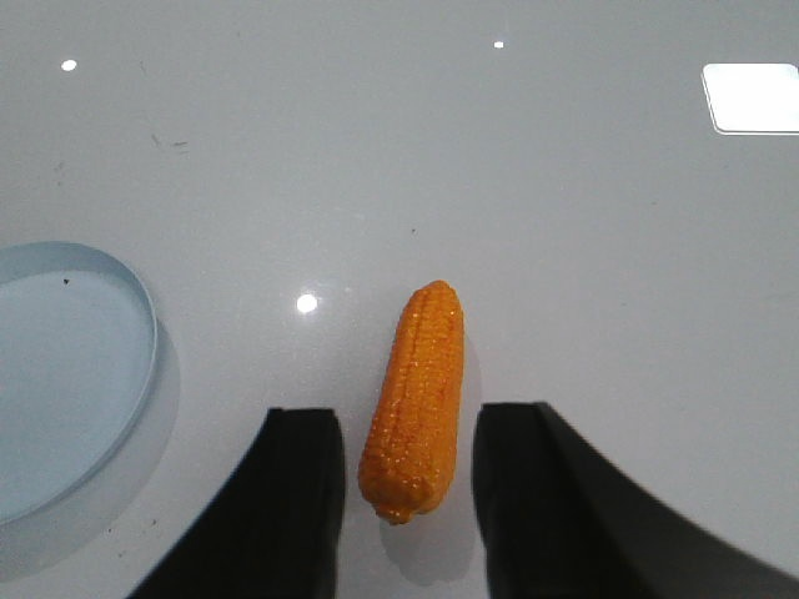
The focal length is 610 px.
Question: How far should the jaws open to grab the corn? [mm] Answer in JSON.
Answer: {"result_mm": 38}

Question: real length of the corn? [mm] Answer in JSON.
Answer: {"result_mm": 129}

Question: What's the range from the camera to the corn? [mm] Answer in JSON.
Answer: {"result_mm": 279}

